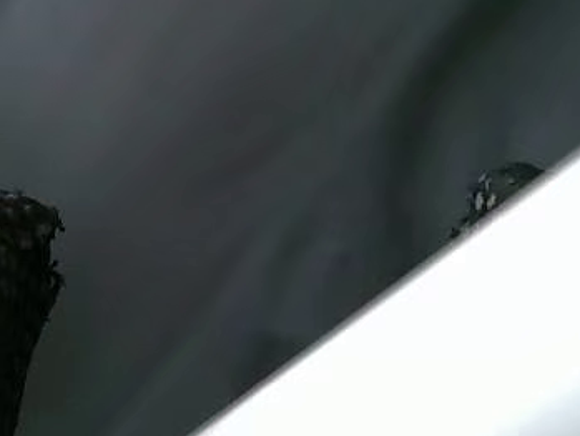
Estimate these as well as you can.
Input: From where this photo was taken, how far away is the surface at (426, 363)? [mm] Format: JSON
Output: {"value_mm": 75}
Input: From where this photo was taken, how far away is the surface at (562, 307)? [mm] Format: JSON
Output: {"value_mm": 72}
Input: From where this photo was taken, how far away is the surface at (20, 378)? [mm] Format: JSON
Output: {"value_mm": 79}
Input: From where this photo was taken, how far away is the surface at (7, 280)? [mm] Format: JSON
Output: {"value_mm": 76}
